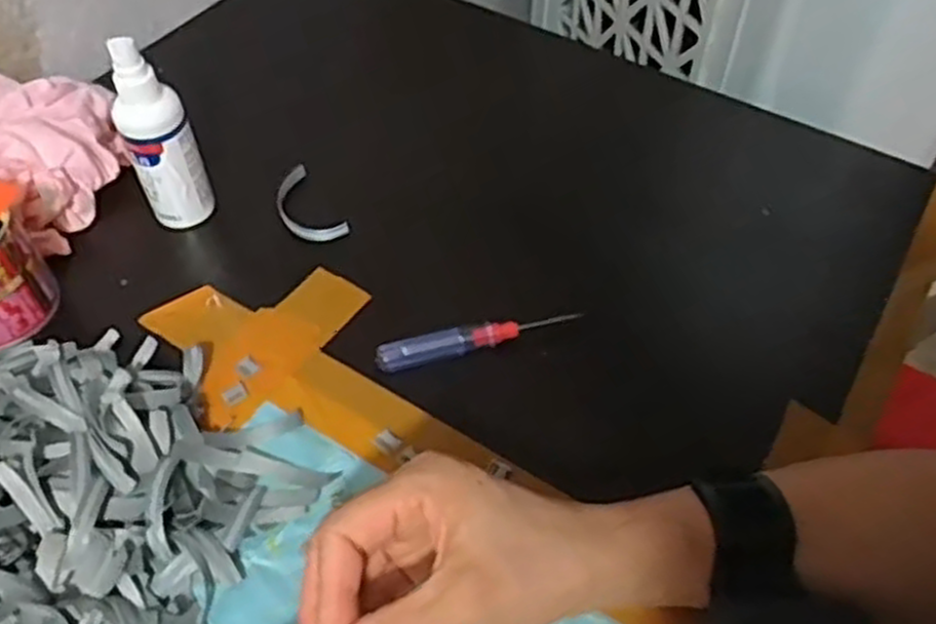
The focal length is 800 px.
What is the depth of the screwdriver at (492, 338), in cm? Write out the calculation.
Edges: (375, 363), (579, 313)
Actual size across the view ≈ 12.1 cm
Size in the image = √((579 - 375)² + (363 - 313)²) = 210 px
Distance from the camera = focal length · actual size / size in the image = 800 · 12.1 / 210 = 46.1 cm
